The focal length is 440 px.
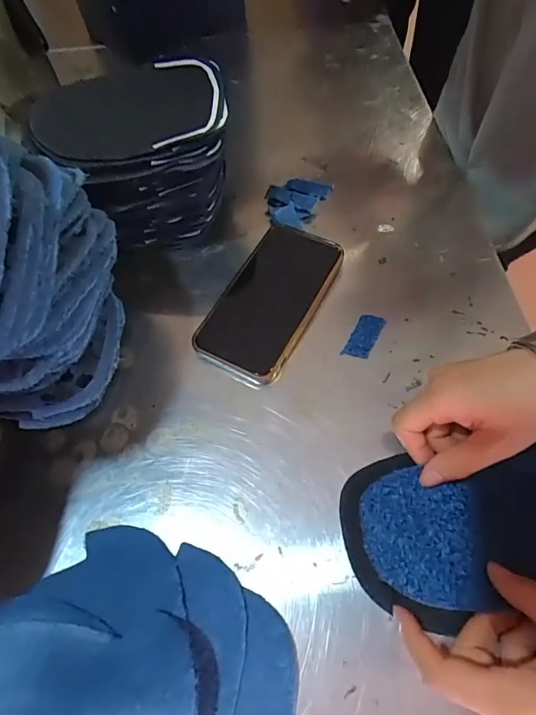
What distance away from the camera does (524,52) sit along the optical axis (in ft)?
1.078

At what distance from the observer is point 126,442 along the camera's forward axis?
1.114 feet

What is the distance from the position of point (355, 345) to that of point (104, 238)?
0.690 ft

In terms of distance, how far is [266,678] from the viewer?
26.0 centimetres

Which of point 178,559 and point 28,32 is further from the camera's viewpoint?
point 28,32

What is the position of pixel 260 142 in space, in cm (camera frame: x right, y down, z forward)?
(-1.0, -32.3, 63.8)

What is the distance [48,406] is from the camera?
0.333 m

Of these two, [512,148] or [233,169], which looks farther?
[233,169]

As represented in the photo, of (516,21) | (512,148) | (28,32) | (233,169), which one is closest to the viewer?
(516,21)

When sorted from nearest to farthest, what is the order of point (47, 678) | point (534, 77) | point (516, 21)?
1. point (47, 678)
2. point (516, 21)
3. point (534, 77)

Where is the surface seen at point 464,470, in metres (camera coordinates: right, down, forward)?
(0.126, 0.071, 0.277)

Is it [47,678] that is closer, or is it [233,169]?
[47,678]

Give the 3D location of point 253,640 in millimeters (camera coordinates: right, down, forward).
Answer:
(-8, 168, 269)

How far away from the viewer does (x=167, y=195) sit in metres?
0.366

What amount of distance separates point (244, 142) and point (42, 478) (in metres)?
0.532

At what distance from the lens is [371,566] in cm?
28.4

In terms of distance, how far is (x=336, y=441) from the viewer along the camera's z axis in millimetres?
501

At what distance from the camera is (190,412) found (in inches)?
18.75

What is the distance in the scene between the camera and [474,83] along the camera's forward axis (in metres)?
0.414

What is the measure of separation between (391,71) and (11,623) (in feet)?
2.290

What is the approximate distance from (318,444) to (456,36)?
0.496 metres

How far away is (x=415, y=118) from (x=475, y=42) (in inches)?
6.22
